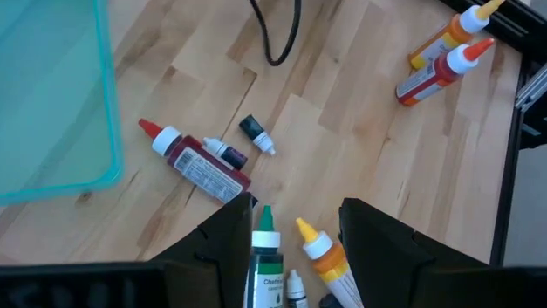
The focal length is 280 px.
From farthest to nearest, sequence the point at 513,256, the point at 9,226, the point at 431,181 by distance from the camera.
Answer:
1. the point at 513,256
2. the point at 431,181
3. the point at 9,226

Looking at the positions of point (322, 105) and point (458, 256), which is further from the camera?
point (322, 105)

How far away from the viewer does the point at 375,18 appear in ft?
1.32

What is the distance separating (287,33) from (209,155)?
196 mm

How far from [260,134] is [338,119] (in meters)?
0.11

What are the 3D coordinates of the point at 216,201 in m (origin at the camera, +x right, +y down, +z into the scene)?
(-0.057, 0.048, 0.285)

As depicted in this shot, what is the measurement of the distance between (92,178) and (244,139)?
0.495ft

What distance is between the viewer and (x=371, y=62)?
381mm

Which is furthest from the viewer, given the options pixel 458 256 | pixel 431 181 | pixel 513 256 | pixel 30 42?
pixel 513 256

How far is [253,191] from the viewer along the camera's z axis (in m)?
0.30

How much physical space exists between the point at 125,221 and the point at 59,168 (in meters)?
0.08

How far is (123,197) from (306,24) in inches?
11.73

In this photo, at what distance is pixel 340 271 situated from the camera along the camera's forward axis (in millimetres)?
265

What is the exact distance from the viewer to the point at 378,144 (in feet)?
1.15

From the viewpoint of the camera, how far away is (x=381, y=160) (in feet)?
1.14

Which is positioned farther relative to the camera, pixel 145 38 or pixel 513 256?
pixel 513 256

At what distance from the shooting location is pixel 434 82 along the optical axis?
12.78 inches

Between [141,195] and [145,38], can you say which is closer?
[141,195]

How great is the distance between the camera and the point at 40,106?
0.27 meters

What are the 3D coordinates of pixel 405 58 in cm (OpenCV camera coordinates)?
(18.7, -13.6, 39.9)

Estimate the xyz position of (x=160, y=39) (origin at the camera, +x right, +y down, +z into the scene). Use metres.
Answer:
(-0.125, -0.126, 0.312)

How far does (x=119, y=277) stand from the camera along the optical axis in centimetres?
3.4

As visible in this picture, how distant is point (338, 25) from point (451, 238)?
31.0 cm
